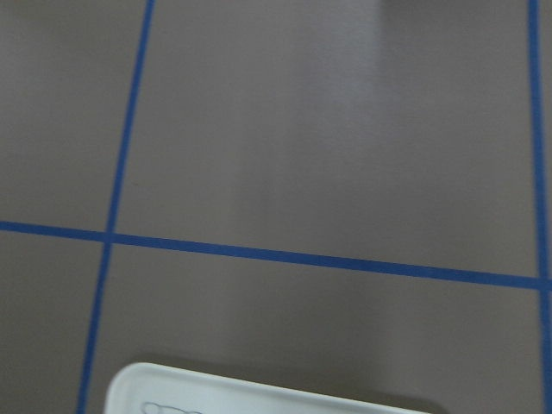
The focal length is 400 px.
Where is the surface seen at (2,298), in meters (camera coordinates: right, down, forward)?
(-0.293, 0.100, 0.424)

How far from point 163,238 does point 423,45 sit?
0.32 metres

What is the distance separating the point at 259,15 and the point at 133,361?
0.38 metres

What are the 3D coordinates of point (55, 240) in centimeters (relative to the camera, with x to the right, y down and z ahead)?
(-23.6, 3.7, 42.5)

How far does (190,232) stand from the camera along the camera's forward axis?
39.8 cm

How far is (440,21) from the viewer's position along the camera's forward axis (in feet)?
1.29

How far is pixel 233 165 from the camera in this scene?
15.89 inches

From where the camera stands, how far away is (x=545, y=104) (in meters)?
0.36

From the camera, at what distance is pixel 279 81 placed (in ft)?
1.35

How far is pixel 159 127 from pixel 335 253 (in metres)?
0.23

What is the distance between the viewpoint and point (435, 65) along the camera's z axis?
1.263 ft

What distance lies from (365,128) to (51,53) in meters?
0.38

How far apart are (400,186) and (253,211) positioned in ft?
0.46

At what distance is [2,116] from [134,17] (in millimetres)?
197

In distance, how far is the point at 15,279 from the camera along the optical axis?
1.396ft

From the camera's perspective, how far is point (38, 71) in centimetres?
47.5

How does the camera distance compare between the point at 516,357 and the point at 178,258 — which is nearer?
the point at 516,357

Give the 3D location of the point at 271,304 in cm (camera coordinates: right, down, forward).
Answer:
(-0.5, 9.2, 36.9)

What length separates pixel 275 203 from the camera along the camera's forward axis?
0.39 meters

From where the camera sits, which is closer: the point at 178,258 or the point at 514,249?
the point at 514,249

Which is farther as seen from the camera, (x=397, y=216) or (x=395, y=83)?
(x=395, y=83)
